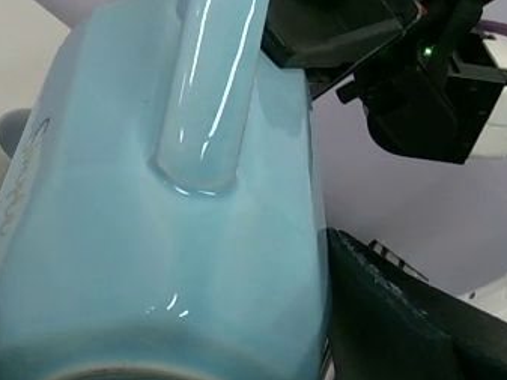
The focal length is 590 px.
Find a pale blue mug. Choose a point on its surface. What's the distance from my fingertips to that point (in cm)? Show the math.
Where the fingertips would meet: pixel (162, 240), depth ~ 14.9 cm
Pale blue mug: pixel (155, 275), depth ~ 9.9 cm
Forward = object depth - fingertip depth = 9.9 - 14.9 = -5.0 cm
Right of the fingertips ~ 0.1 cm
Down from the fingertips ~ 0.0 cm
Distance = sqrt(forward**2 + right**2 + down**2) = sqrt((-5.0)**2 + 0.1**2 + 0.0**2) = 5.0 cm
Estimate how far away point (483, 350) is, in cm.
7.5
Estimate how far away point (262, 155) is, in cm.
12.3
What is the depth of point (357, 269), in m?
0.118
